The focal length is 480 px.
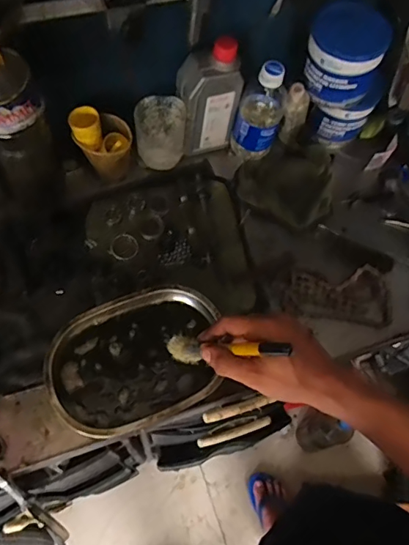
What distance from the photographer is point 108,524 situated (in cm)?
129.1

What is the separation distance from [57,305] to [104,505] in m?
0.908

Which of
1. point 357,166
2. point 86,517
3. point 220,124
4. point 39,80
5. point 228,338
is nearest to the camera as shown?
point 228,338

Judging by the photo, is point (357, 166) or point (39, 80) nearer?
point (39, 80)

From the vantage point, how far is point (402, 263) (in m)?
0.695

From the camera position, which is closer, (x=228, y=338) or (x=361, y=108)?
(x=228, y=338)

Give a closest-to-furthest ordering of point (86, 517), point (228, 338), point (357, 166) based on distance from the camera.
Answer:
point (228, 338) → point (357, 166) → point (86, 517)

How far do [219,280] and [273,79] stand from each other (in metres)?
0.272

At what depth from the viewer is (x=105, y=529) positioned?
4.214 ft

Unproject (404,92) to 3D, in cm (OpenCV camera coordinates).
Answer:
(30.1, -27.1, 73.2)

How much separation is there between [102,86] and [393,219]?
1.511ft

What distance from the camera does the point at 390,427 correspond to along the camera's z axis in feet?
1.447

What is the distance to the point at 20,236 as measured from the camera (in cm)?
66.3

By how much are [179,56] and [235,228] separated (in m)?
0.245

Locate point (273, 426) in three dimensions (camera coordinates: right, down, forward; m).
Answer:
(0.128, 0.287, 0.890)

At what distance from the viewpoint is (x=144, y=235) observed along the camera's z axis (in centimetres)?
67.3

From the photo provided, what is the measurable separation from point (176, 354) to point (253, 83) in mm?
390

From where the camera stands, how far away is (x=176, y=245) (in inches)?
26.32

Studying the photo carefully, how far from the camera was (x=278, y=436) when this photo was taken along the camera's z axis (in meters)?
1.356

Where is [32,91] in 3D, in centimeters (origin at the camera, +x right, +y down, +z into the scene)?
(-18.7, -19.6, 51.6)

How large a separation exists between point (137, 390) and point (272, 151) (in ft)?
1.343

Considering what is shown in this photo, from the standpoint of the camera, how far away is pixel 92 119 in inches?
24.66

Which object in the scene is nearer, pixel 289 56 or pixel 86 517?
pixel 289 56
